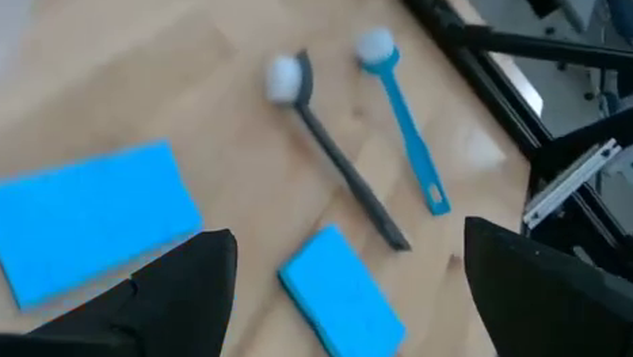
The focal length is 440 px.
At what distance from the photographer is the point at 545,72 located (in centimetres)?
316.4

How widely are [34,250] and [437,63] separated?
0.486 meters

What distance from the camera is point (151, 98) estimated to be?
0.972 ft

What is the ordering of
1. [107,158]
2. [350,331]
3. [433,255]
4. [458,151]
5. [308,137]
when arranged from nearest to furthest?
[107,158] → [350,331] → [308,137] → [433,255] → [458,151]

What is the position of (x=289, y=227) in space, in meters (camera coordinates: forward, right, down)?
(0.333, -0.021, 0.036)

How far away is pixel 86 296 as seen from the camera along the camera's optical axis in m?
0.236

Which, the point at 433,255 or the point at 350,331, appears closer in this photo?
the point at 350,331

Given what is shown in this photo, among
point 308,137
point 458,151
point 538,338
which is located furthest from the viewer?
point 458,151

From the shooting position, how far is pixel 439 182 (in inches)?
17.50

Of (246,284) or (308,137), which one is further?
(308,137)

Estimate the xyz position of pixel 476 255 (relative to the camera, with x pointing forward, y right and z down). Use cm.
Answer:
(10.1, 3.6, 1.7)

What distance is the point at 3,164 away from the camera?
230 mm

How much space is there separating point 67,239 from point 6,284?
34mm

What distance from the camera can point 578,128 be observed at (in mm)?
582

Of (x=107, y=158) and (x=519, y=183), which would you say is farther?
(x=519, y=183)

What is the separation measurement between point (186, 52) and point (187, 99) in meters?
0.041

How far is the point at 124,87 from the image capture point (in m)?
0.286

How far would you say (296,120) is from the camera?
0.374 meters

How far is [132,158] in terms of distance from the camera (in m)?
0.260

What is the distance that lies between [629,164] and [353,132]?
220.2 cm

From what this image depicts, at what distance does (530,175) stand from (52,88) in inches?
22.71

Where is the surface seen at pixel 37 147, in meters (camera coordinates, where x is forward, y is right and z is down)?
(0.243, -0.159, -0.018)

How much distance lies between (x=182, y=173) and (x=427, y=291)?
0.801 feet
